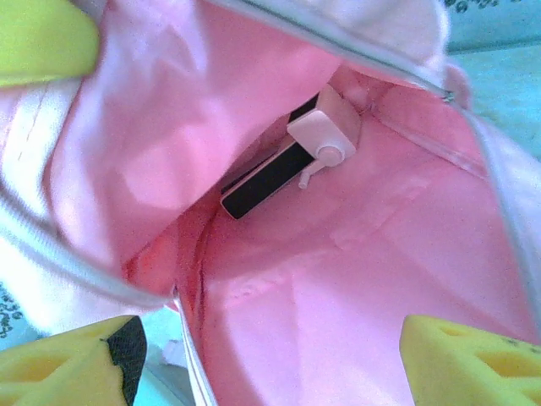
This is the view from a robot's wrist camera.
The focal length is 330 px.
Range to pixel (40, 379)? 7 centimetres
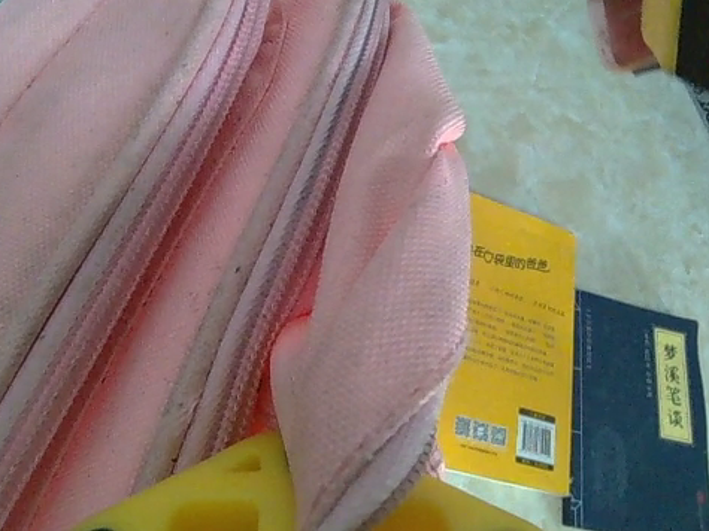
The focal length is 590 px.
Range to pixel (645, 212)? 58 centimetres
